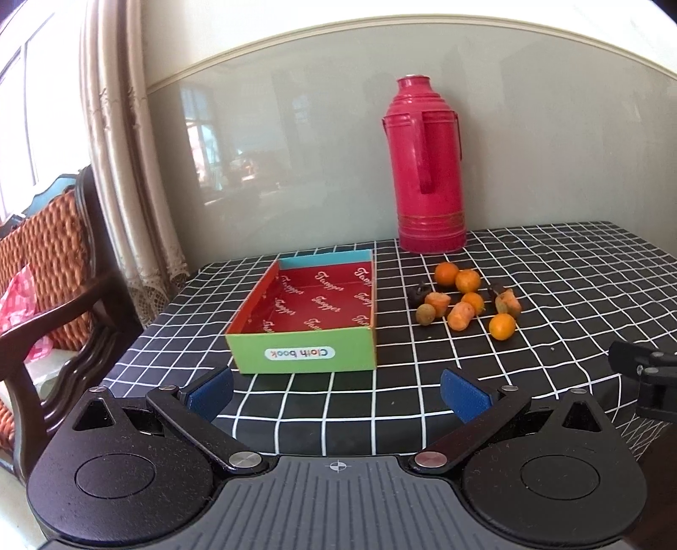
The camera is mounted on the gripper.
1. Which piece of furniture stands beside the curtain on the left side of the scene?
A dark wooden chair with a woven backrest stands beside the curtain.
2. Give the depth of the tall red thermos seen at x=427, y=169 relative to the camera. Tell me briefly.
Depth: 51.8 cm.
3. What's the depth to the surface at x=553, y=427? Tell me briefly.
Looks like 6.3 cm.
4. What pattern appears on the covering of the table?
A white grid on black
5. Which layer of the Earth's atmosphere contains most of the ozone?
The stratosphere
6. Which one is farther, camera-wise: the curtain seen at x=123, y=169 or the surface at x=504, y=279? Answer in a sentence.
The curtain seen at x=123, y=169 is further.
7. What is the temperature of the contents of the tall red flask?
The temperature of the contents cannot be determined from the photo.
